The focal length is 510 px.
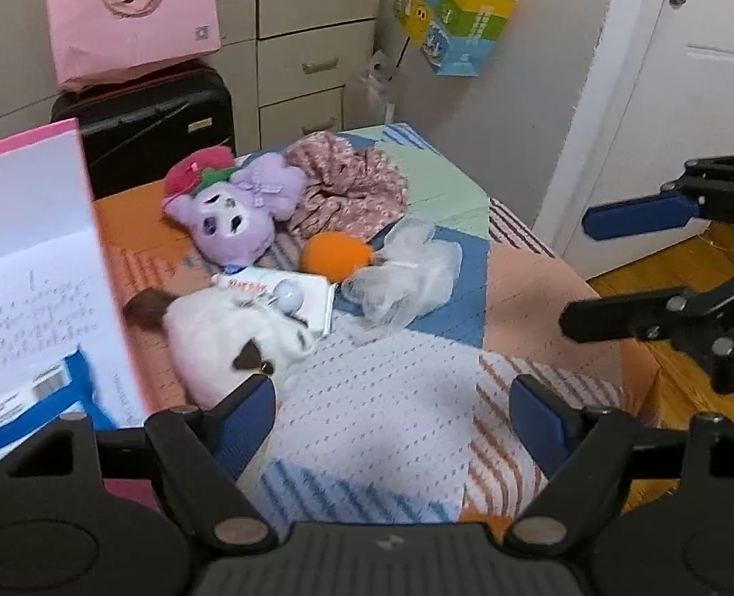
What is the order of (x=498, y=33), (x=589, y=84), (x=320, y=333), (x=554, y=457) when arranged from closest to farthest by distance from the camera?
(x=554, y=457) < (x=320, y=333) < (x=589, y=84) < (x=498, y=33)

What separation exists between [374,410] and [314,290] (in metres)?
0.090

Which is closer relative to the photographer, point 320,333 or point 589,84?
point 320,333

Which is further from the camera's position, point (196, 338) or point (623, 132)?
point (623, 132)

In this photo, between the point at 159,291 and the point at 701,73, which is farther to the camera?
the point at 701,73

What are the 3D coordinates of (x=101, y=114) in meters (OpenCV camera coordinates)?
(-0.465, -0.309, 0.755)

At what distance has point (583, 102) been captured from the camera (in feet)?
2.568

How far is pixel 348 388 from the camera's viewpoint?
0.325 meters

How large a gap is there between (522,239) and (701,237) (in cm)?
148.9

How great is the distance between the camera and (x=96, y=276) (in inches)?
14.10

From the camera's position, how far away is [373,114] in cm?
124.3

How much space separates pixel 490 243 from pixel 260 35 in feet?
2.886

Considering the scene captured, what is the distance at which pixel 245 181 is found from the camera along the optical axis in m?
0.384

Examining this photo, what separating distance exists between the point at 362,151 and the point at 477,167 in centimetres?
74.5

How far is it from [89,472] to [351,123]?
1348 mm

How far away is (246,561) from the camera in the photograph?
54 mm

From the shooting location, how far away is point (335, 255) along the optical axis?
357mm

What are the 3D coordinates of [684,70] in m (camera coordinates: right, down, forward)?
(0.656, -0.462, 0.825)

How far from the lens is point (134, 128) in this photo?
782mm

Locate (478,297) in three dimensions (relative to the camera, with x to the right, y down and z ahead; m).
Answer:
(0.086, 0.000, 0.386)

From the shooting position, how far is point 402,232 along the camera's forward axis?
35.7 cm

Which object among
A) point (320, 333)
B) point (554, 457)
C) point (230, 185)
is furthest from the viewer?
point (230, 185)

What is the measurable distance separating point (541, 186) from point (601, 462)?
3.091 ft
